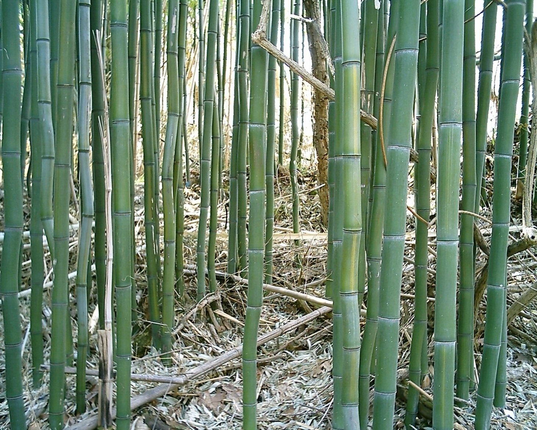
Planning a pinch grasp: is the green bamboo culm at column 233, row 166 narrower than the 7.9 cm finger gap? Yep.
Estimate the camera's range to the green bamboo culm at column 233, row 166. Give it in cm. About 408 cm.
